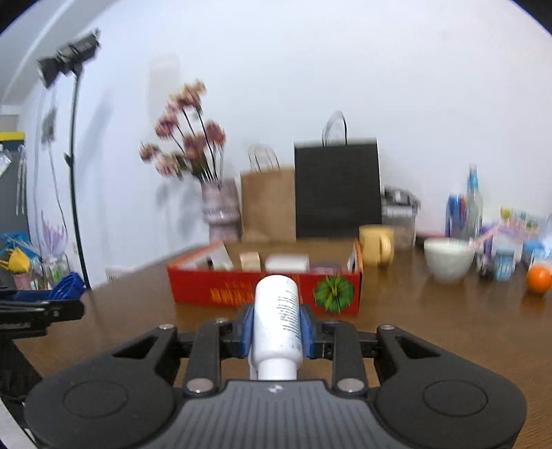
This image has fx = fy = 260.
Operator: I'm checking: the white bottle at pixel (278, 317) further than 26 centimetres from the camera?
Robot: nope
Operator: Can you tell how far the point at (354, 362) is from the camera, in centimeters?
Robot: 6.8
Operator: how about the point at (462, 136), is it farther than 100 centimetres from the camera
Robot: nope
Operator: Estimate how far the white bottle at pixel (278, 317) lies from the point at (462, 136) in the physical scene. Use centimeters.
Robot: 91.0
Operator: Can you tell if the point at (129, 297) is more than 22 centimetres away from the camera?
Robot: yep
Operator: What distance is the point at (382, 42) from the camera at, in centimeters?
Robot: 63.2
